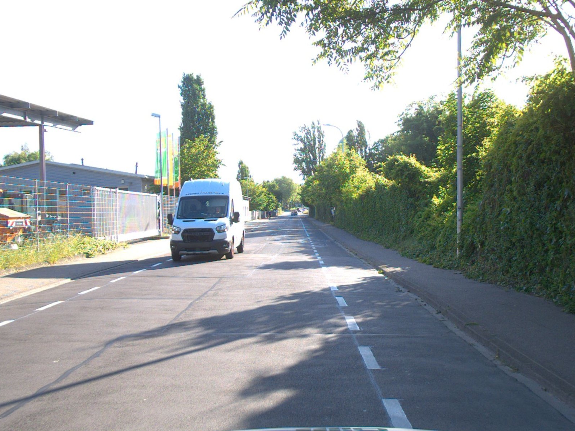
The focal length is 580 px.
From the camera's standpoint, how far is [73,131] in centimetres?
2734

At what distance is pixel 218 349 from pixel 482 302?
15.2 feet

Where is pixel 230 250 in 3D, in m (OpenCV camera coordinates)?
(-1.88, 1.11, 19.47)

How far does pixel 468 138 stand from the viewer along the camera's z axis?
17.1 meters

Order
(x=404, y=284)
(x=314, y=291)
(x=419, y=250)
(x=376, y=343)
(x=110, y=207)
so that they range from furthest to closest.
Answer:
(x=110, y=207) > (x=419, y=250) > (x=404, y=284) > (x=314, y=291) > (x=376, y=343)

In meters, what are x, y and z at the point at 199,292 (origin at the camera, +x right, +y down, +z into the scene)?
(-1.79, 1.49, 11.95)

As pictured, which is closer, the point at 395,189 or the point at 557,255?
the point at 557,255

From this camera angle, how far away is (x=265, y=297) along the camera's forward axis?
10957mm

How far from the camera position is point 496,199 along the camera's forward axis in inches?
480

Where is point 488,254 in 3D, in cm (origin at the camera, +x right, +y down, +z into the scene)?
(456, 85, 1299)

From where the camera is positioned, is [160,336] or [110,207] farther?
[110,207]

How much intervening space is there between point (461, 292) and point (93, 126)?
73.7 ft

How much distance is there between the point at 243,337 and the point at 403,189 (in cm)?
1732

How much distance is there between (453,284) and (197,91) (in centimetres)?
4818

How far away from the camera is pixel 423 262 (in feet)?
54.0

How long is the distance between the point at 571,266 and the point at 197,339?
5.57 metres

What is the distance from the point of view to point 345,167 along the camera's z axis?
49.0 meters

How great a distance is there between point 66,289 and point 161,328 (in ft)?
21.4

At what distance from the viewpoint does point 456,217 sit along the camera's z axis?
16581 mm

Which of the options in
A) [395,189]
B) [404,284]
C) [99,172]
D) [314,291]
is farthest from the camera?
[99,172]

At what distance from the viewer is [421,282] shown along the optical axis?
40.6ft

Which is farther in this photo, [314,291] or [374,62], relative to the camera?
[314,291]

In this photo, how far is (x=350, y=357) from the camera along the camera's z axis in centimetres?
626
